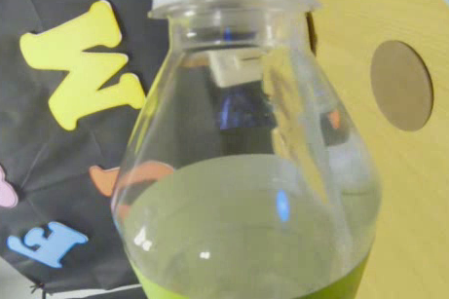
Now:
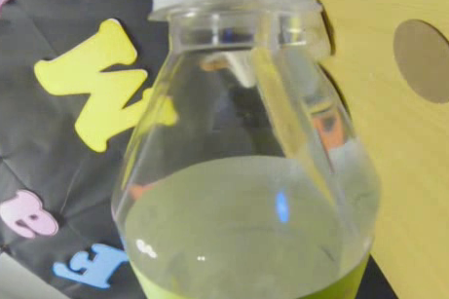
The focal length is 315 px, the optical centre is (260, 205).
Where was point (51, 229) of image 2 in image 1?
[10, 201]
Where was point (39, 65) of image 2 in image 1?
[25, 38]
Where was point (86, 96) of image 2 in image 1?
[64, 74]
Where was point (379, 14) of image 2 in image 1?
[364, 29]
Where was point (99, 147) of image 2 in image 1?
[69, 125]
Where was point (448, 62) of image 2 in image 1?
[422, 89]
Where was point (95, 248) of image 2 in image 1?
[52, 226]
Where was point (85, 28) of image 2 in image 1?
[77, 6]
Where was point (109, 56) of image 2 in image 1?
[94, 36]
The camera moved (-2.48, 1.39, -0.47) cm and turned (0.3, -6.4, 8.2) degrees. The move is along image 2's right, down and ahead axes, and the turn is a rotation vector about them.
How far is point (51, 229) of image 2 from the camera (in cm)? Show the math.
In image 1: (10, 201)
Lens distortion: too large to triangulate
Estimated depth ≈ 97.8 cm
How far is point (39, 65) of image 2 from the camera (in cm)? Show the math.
In image 1: (25, 38)
Lens distortion: too large to triangulate
Estimated depth ≈ 56.5 cm
